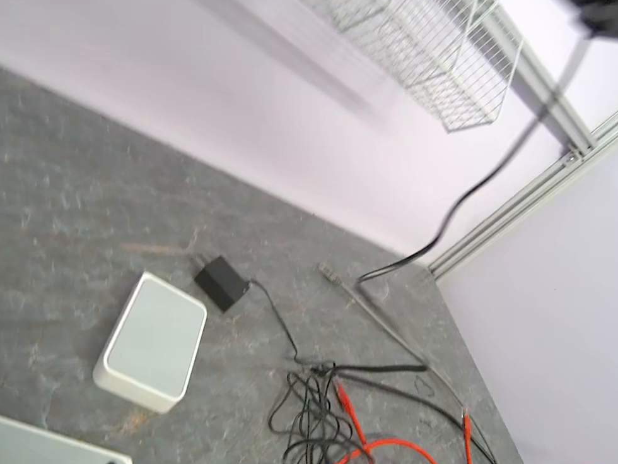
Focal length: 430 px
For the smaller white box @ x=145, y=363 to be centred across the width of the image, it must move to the right.
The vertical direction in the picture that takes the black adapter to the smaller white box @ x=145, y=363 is down.
